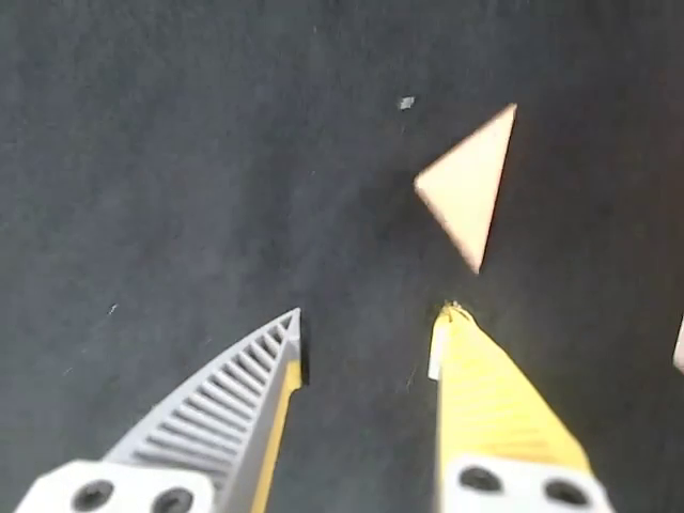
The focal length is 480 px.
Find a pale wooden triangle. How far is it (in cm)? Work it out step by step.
Pixel: (470, 186)
Edges: (421, 172), (498, 189)
Size in the image = sqrt((498 - 421)**2 + (189 - 172)**2) = 79 px
Physical size ~ 2.4 cm
Depth = focal length * physical size / size in the image = 480 * 2.4 / 79 = 14.6 cm
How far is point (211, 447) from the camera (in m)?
0.08
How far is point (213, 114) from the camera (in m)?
0.15
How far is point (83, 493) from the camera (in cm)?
7.0
